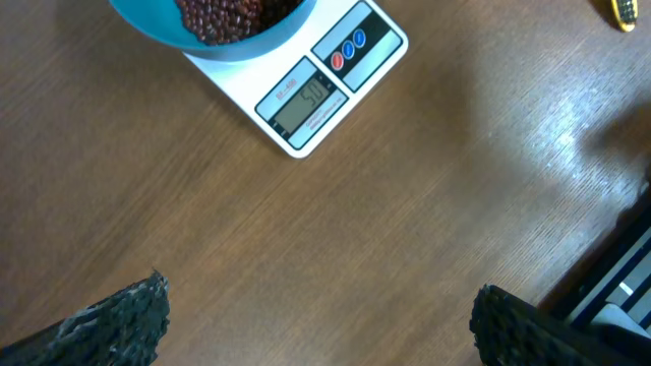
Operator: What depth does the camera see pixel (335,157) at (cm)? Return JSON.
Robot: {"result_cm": 31.1}
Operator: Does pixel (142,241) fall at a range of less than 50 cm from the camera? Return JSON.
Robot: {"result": true}
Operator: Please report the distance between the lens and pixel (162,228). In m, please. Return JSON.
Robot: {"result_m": 0.310}
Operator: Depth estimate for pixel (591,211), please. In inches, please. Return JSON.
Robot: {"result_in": 11.9}
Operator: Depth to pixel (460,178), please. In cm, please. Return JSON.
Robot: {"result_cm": 30.8}
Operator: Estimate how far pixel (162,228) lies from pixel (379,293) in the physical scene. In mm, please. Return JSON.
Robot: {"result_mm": 212}
